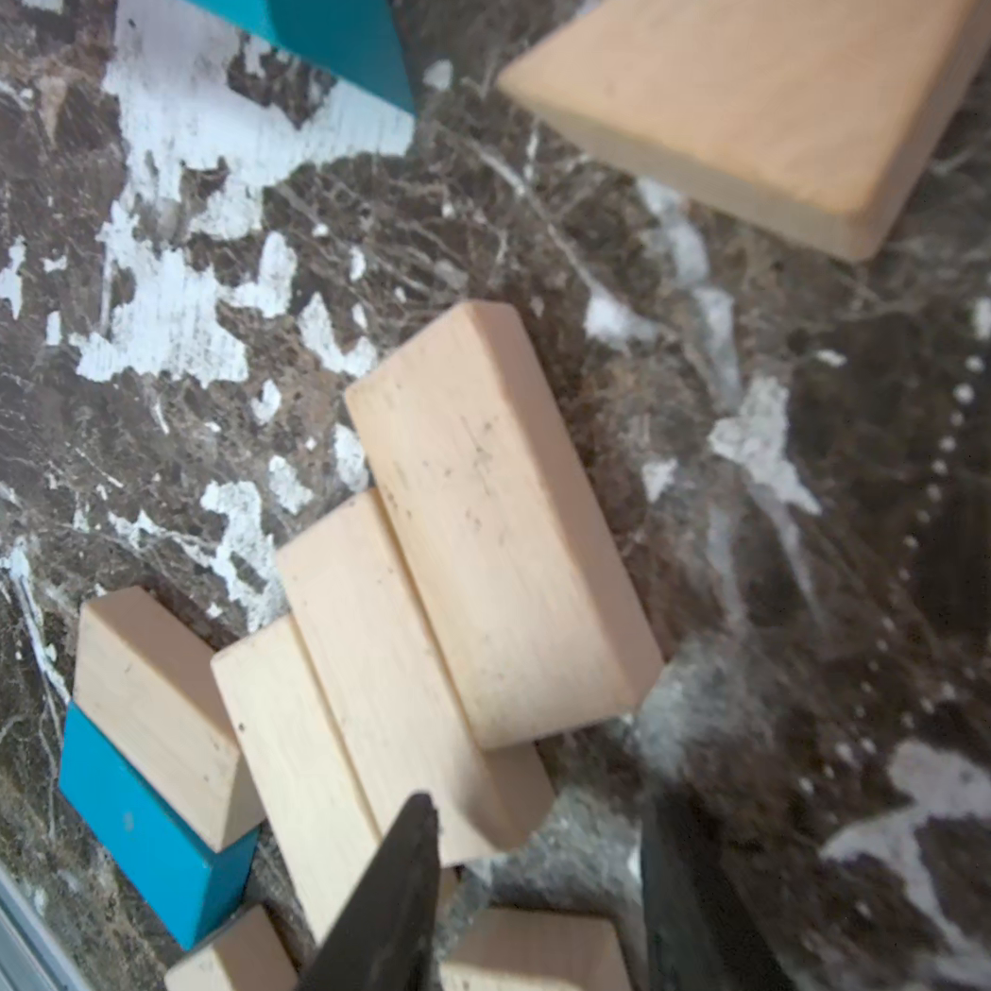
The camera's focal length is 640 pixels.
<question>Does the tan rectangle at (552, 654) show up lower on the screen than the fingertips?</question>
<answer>No.</answer>
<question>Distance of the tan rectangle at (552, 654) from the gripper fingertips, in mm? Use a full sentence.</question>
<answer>The separation between the fingertips and the tan rectangle at (552, 654) measures 26 mm.</answer>
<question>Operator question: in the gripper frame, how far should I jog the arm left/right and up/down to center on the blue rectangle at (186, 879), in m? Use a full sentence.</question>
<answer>The in-plane displacement from the gripper axis to the blue rectangle at (186, 879) amounts to 0.083 m left and 0.059 m down.</answer>
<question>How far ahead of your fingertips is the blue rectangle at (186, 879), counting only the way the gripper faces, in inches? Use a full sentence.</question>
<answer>Only counting the approach direction, the blue rectangle at (186, 879) is forward of the fingertip plane by 1.2 in.</answer>
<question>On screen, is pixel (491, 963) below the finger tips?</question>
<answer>Yes.</answer>
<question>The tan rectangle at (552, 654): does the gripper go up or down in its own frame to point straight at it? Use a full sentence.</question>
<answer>For pointing at the tan rectangle at (552, 654), the required vertical shift in gripper coordinates is up.</answer>
